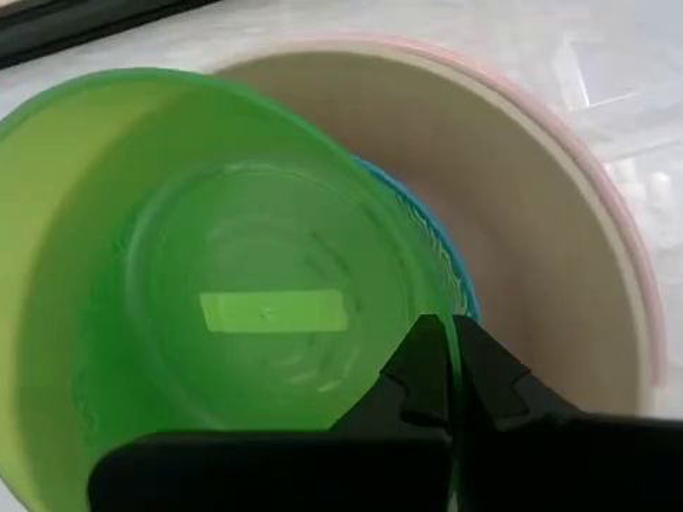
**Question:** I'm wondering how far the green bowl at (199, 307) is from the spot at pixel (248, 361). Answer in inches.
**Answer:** 0.9in

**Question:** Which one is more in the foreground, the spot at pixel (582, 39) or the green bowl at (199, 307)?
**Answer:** the green bowl at (199, 307)

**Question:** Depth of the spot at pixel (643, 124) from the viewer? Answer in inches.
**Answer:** 6.5in

